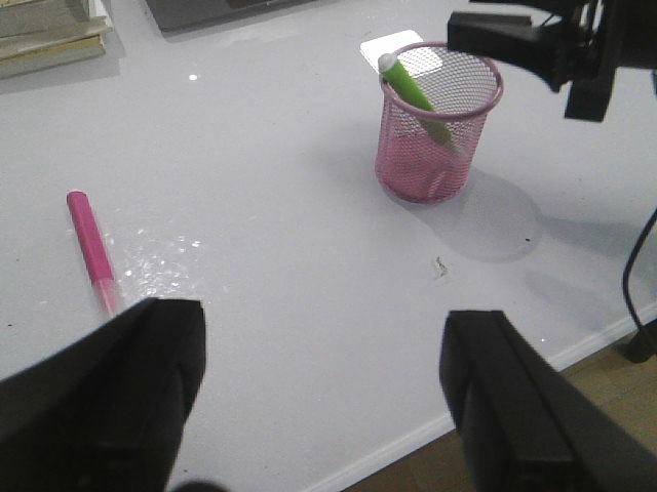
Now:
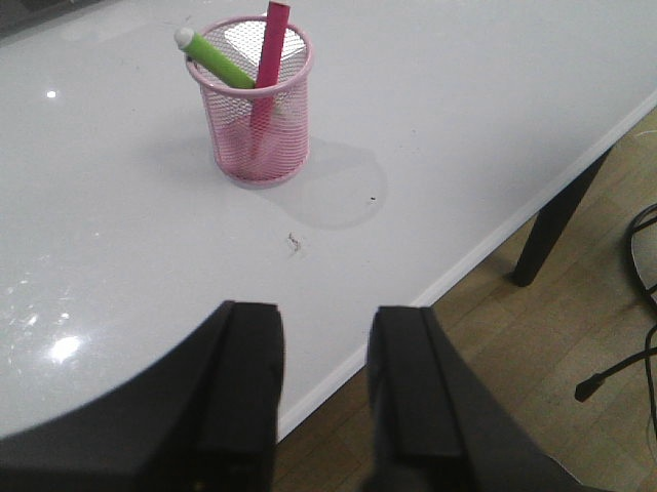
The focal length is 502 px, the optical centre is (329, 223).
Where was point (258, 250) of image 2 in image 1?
[404, 266]
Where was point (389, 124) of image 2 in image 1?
[554, 167]
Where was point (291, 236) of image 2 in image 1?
[438, 259]
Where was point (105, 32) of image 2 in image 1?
[291, 36]
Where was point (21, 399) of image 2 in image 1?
hidden
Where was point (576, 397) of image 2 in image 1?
out of view
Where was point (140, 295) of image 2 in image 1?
[290, 283]
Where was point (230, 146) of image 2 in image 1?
[397, 161]
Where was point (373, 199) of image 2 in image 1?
[528, 240]
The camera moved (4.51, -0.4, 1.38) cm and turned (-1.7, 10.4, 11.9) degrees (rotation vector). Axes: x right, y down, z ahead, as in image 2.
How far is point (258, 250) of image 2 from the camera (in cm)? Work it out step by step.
In image 1: (404, 266)
Lens distortion: small
With the camera's turn undone = (404, 266) rotated by (1.7, -10.4, -11.9) degrees = (319, 244)
Parallax in x = 319 − 258 = 61 px
Pixels from centre = 319 − 329 = -10 px
Depth = (focal length × move right − pixels from centre × move ahead) / parallax = (502 × 4.51 − (-10) × 1.38) / 61 = (2264.02 − (-13.8)) / 61 = 2277.82 / 61 = 37.3 cm
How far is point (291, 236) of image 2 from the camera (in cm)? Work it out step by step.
In image 1: (438, 259)
Lens distortion: small
With the camera's turn undone = (438, 259) rotated by (1.7, -10.4, -11.9) degrees = (349, 230)
Parallax in x = 349 − 291 = 58 px
Pixels from centre = 349 − 329 = 20 px
Depth = (focal length × move right − pixels from centre × move ahead) / parallax = (502 × 4.51 − 20 × 1.38) / 58 = (2264.02 − 27.6) / 58 = 2236.42 / 58 = 38.6 cm
